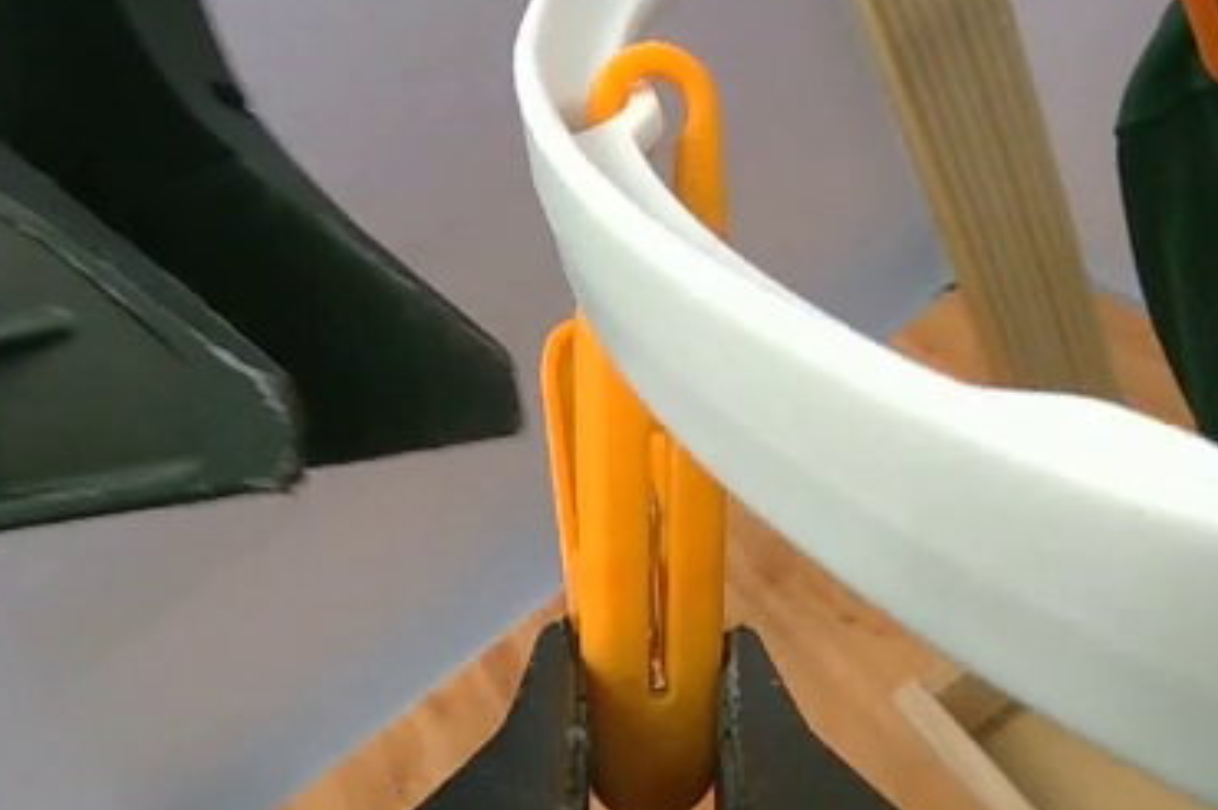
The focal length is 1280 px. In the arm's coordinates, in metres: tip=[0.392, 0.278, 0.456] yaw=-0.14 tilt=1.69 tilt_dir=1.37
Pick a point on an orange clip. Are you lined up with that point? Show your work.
Orange clip: pixel (643, 518)
Going straight down, the gripper lands at: (667, 672)
Gap right in the image ≈ 0.010 m
Gap up in the image ≈ -0.006 m, ignoring height (the point only appears above the landing spot because of the viewpoint)
Image right, in the arm's axes = (cos(yaw), sin(yaw)) = (cos(-0.14), sin(-0.14)) = (0.990, -0.140)
Image up, in the arm's axes = (-sin(yaw), cos(yaw)) = (0.140, 0.990)
Move = gap right * image right + gap up * image up = 0.010 * (0.990, -0.140) + (-0.006) * (0.140, 0.990) = (0.009, -0.007) m
Goal = tip + move = (0.392, 0.278) + (0.009, -0.007) = (0.401, 0.271) m
Distance to move = sqrt(0.009^2 + (-0.007)^2) = 0.011 m
Lined up (within 0.02 m)? 0.011 < 0.02, so yes
